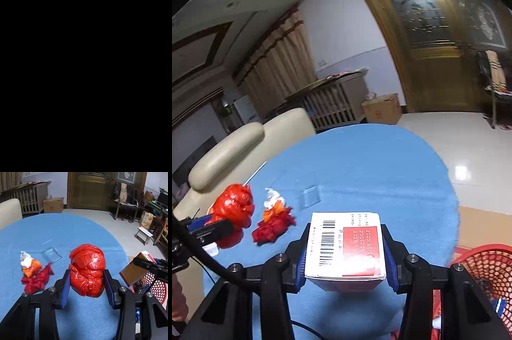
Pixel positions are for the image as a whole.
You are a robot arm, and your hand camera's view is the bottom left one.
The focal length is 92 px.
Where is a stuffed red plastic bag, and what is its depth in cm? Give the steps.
Position in the image: (88, 269)
Edge pixels: (70, 270), (103, 271)
Size in pixels = √((103 − 70)² + (271 − 270)²) = 33 px
Actual size ≈ 4.3 cm
Distance = focal length × actual size / size in pixels = 92 × 4.3 / 33 = 12.0 cm
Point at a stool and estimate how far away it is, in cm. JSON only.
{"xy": [146, 234], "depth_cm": 139.5}
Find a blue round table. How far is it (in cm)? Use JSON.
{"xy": [56, 229], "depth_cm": 49.1}
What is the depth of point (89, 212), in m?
2.318
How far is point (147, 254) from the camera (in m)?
0.170
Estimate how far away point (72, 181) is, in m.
1.923
